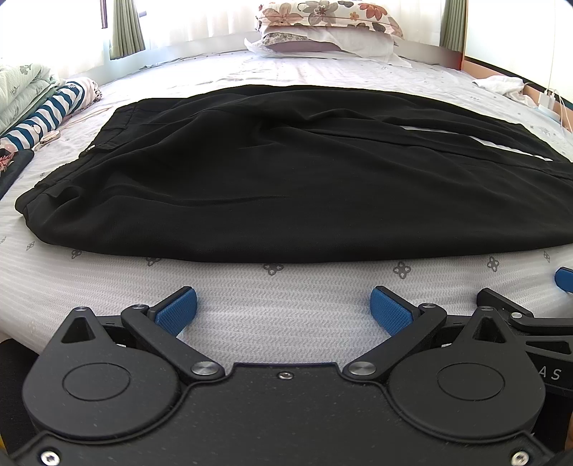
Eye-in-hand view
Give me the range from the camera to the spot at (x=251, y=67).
81.3 centimeters
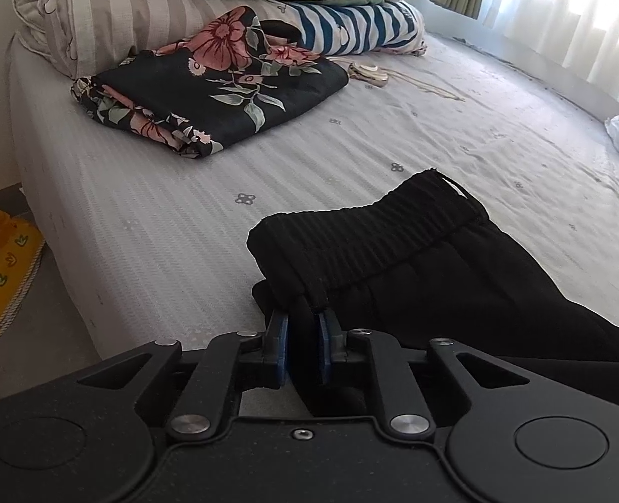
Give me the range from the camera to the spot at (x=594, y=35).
103.0 centimeters
